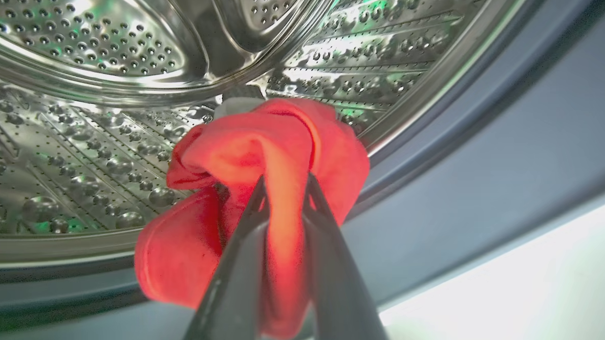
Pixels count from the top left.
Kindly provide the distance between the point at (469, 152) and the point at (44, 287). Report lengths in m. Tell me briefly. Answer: distance from the point at (469, 152) to the point at (44, 287) is roughly 0.249 meters
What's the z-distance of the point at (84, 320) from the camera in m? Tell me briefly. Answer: The z-distance from the camera to the point at (84, 320) is 0.125 meters.
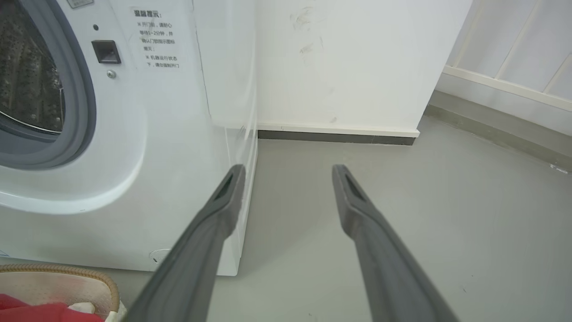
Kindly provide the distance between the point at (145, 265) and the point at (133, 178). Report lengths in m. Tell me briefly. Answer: distance from the point at (145, 265) to the point at (133, 178) is roughly 0.277 meters
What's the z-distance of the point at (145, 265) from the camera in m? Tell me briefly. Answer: The z-distance from the camera to the point at (145, 265) is 0.464 meters.
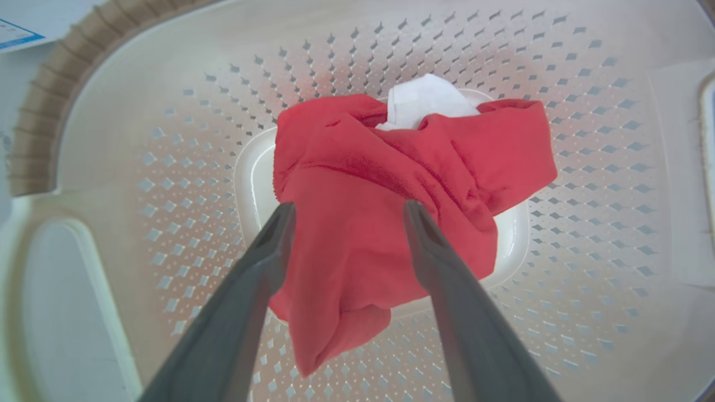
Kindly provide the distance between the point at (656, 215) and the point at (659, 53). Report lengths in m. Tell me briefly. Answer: distance from the point at (656, 215) to the point at (659, 53) is roughly 0.098 meters
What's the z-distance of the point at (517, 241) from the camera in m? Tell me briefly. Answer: The z-distance from the camera to the point at (517, 241) is 0.269 meters.
